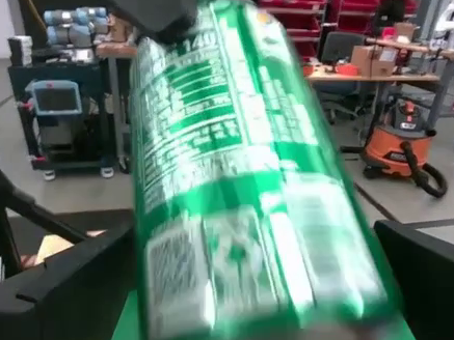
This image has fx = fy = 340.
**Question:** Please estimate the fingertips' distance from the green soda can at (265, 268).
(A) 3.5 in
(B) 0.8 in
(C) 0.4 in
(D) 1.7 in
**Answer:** (D)

